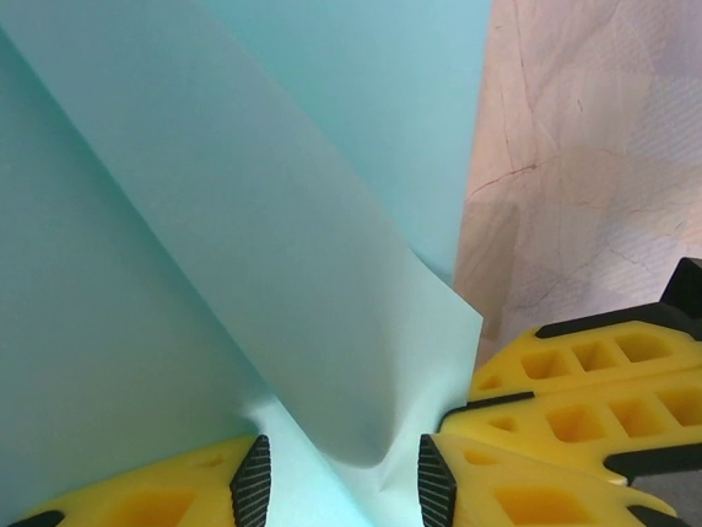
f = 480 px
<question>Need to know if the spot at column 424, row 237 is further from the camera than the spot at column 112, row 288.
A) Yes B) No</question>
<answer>A)</answer>
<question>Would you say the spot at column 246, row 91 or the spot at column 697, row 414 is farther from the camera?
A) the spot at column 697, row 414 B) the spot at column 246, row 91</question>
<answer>A)</answer>
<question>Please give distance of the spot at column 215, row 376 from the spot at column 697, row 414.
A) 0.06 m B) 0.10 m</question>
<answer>B)</answer>
